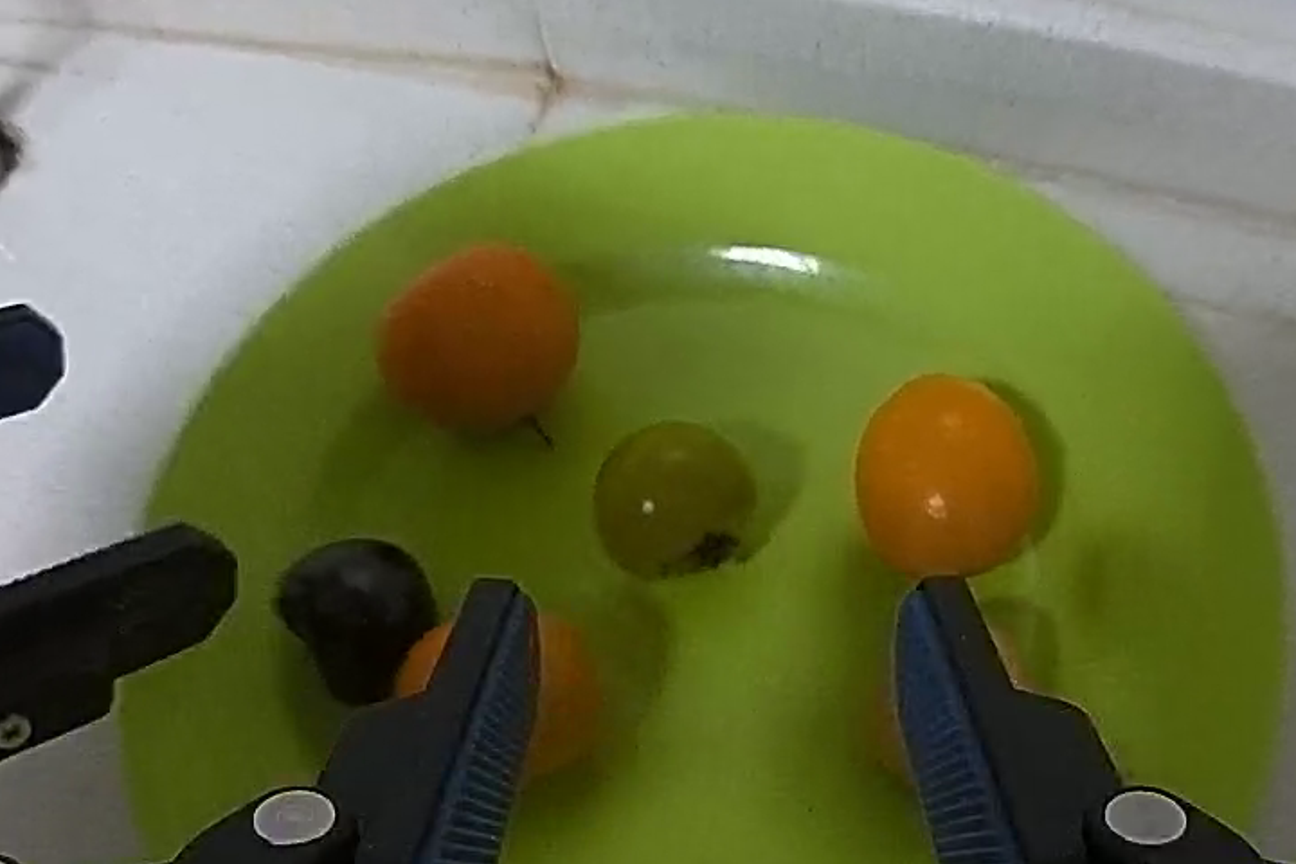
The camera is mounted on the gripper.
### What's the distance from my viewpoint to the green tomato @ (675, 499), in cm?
19.5

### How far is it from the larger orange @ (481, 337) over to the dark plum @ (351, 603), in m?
0.055

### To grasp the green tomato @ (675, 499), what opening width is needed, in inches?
1.2

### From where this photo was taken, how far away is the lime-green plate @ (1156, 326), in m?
0.206

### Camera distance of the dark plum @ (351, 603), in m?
0.179

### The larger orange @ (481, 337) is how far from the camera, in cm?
20.5

